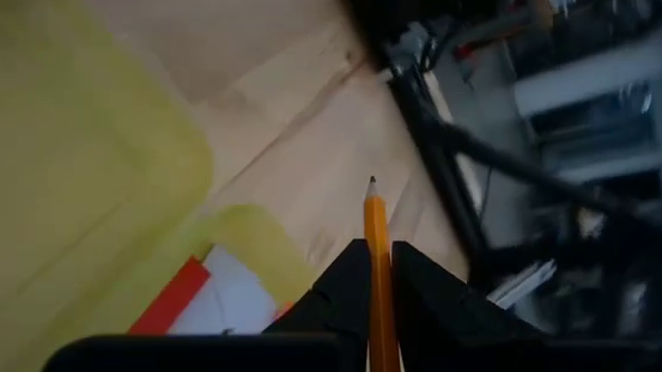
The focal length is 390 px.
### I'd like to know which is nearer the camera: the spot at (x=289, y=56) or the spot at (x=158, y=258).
spot at (x=158, y=258)

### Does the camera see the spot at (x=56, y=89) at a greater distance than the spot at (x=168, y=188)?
No

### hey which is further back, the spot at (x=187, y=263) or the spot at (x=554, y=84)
spot at (x=554, y=84)

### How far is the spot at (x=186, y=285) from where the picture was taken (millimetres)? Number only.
186

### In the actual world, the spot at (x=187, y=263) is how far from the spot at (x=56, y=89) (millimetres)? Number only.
93

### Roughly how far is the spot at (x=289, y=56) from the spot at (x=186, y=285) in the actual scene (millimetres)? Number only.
193

